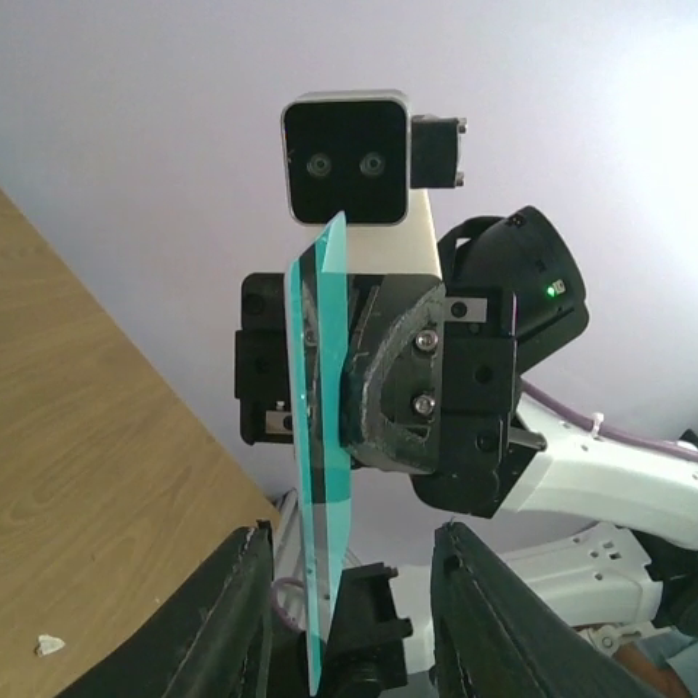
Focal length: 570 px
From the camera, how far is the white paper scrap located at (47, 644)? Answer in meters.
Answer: 0.353 metres
